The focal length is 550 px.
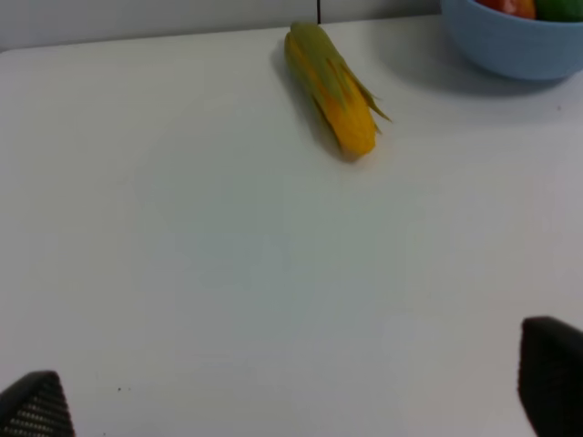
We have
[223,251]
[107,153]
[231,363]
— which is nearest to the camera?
[231,363]

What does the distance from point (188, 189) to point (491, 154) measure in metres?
0.287

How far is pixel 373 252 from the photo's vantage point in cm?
46.1

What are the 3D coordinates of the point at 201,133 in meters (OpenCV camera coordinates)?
(-0.091, -0.084, 0.569)

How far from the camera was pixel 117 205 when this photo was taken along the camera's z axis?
0.511 metres

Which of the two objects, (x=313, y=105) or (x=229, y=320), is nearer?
(x=229, y=320)

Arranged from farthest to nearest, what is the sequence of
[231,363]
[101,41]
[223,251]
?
[101,41] > [223,251] > [231,363]

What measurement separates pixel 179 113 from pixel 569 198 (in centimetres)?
38.7

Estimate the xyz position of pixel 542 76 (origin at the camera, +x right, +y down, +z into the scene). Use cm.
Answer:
(23.7, -13.1, 52.6)

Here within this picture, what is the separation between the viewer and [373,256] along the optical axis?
18.06 inches

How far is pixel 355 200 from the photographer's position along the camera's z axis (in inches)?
19.62

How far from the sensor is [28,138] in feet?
1.895

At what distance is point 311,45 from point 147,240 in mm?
265

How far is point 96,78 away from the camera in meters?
0.638

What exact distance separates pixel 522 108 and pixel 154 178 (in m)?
0.372

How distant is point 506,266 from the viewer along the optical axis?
0.445 meters

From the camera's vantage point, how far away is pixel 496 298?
428 millimetres

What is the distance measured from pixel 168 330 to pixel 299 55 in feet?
1.042

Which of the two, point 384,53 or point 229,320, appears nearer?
point 229,320

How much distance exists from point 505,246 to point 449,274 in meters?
0.056

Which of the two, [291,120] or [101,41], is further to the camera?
[101,41]

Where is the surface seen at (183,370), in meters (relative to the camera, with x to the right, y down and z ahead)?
(-0.077, 0.112, 0.402)

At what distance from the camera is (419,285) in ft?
1.438
